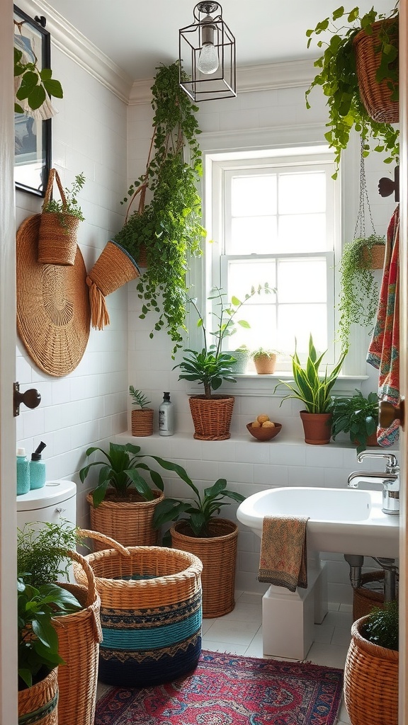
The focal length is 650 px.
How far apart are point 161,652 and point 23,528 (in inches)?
28.1

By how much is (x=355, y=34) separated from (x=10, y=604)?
5.19 feet

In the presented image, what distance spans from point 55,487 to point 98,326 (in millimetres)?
1029

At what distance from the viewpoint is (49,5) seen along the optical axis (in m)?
2.98

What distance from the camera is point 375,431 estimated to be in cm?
328

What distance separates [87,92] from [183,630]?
8.87 feet

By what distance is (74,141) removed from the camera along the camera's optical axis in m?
3.30

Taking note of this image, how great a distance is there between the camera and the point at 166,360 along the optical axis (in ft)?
13.0

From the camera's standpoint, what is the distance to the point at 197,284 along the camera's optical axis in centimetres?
392

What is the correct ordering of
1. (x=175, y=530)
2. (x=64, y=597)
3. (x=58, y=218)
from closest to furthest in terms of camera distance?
(x=64, y=597), (x=58, y=218), (x=175, y=530)

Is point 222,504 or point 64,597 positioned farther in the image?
point 222,504

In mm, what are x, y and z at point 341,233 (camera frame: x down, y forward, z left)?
(-729, 3697, -777)

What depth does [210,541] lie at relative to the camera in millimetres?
3242

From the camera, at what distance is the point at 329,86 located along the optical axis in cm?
180

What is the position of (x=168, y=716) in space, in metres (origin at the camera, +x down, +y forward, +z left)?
(1.27, 2.35, 0.13)

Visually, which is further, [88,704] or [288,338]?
[288,338]

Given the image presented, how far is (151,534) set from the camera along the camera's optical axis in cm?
343

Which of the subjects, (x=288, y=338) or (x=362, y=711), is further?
(x=288, y=338)

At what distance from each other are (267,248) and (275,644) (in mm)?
2229

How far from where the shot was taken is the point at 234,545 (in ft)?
11.0

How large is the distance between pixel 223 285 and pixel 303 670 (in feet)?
7.26

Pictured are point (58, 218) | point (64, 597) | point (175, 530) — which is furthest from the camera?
point (175, 530)

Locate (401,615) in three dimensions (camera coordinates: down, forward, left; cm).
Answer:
(52, 133, -40)
